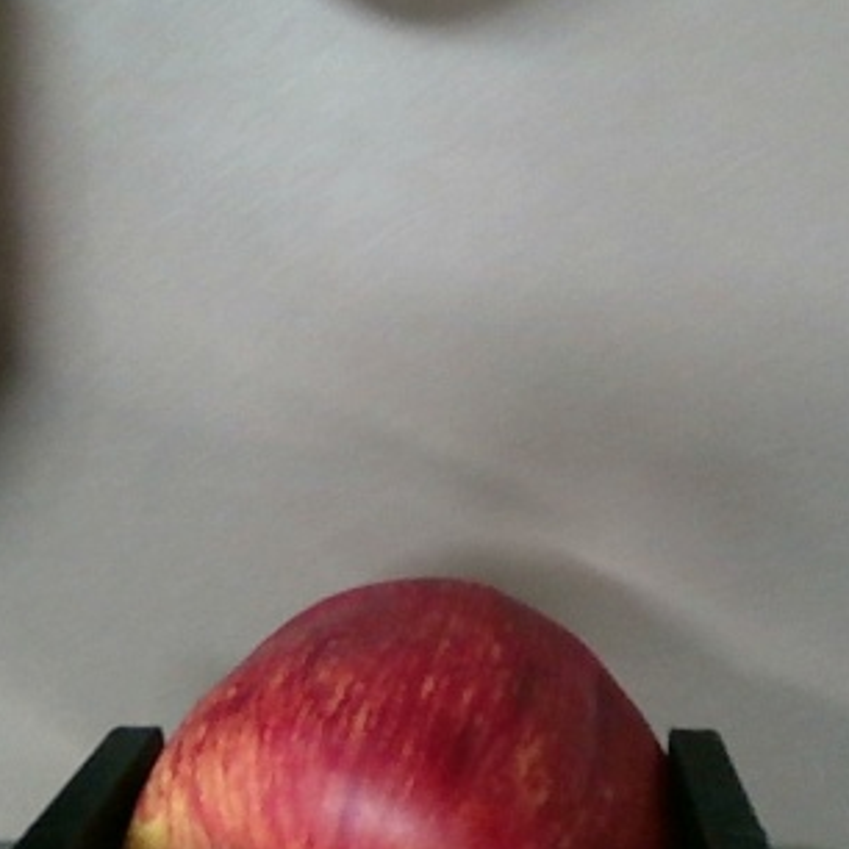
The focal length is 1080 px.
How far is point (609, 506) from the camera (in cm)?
19.6
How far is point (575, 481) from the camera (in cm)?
19.6
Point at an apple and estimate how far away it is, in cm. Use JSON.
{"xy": [400, 844], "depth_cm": 10.9}
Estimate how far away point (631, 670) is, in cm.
20.0
